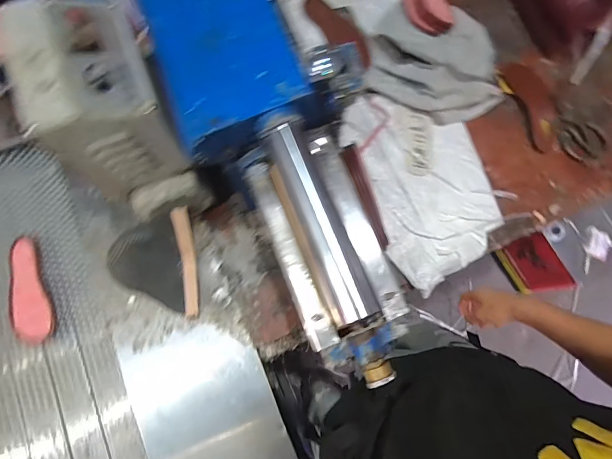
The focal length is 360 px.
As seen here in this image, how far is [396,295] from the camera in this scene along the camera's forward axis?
472 mm

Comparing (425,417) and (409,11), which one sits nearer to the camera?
(425,417)

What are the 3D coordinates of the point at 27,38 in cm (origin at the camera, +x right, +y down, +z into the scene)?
(-32.2, -22.0, 42.5)

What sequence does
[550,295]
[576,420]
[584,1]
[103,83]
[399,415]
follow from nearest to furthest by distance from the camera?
[576,420], [399,415], [103,83], [584,1], [550,295]

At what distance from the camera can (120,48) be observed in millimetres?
479

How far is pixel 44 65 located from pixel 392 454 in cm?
58.0

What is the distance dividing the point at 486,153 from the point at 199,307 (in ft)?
2.282

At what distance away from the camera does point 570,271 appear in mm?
1200

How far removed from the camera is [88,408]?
718 millimetres

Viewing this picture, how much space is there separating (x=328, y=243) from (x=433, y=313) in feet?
4.014

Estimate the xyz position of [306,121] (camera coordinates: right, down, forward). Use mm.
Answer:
(0, -146, 495)

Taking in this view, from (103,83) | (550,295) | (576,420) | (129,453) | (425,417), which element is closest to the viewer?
(576,420)

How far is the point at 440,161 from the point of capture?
0.791m

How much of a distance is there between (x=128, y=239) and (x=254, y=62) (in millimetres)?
451

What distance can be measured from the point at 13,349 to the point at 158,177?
1.617ft

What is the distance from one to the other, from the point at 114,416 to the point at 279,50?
28.78 inches

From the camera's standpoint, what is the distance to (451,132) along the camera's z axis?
80.8 cm

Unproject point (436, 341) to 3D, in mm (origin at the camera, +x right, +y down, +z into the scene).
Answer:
(248, 212, 685)

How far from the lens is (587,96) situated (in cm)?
84.4

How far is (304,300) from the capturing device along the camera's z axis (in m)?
0.478

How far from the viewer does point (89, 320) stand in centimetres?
75.1

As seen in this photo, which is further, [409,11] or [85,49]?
[409,11]

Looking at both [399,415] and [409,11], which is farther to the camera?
[409,11]
